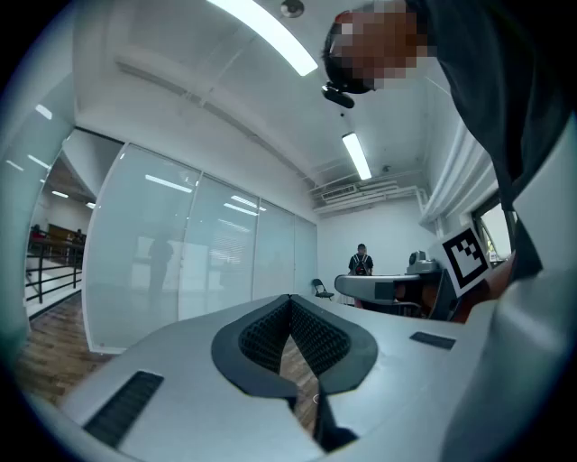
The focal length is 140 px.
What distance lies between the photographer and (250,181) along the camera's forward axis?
88.70 inches

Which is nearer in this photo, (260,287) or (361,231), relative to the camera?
(260,287)

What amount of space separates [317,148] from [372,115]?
120.0 centimetres

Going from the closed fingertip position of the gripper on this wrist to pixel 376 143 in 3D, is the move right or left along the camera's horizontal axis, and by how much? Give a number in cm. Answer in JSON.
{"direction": "right", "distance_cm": 171.1}

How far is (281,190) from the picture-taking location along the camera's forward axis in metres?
2.92

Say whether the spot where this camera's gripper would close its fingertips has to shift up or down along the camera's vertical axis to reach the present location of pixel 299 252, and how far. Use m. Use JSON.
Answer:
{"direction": "down", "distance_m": 0.481}

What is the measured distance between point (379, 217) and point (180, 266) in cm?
411.0

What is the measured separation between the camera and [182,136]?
4.471 feet

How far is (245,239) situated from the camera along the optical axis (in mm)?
2062

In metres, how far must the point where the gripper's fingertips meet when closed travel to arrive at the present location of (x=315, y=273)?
3.78

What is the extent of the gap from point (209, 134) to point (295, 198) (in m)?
2.24

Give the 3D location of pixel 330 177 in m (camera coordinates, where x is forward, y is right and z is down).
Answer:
(3.356, 1.121, -1.371)

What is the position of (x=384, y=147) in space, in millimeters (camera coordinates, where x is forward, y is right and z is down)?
(2133, 1929, -1636)

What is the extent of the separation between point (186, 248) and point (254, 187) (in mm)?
1490

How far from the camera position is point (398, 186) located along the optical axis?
8.464ft

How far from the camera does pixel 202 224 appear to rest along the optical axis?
5.135 feet

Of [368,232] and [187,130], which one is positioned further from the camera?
[368,232]

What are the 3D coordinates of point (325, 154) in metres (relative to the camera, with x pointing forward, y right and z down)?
(2.637, 0.815, -1.596)

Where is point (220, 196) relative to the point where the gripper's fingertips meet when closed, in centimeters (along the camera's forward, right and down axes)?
(169.7, -97.1, -53.0)

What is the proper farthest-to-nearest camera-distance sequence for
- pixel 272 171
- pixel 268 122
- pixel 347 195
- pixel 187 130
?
pixel 347 195
pixel 272 171
pixel 268 122
pixel 187 130

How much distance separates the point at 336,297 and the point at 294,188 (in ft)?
10.15

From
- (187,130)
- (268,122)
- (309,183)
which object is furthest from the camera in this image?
(309,183)

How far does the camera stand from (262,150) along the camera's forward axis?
259.3 centimetres

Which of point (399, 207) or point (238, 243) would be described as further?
point (399, 207)

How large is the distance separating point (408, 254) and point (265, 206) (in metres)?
3.37

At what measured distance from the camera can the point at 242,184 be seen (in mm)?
2115

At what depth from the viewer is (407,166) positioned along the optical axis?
7.937ft
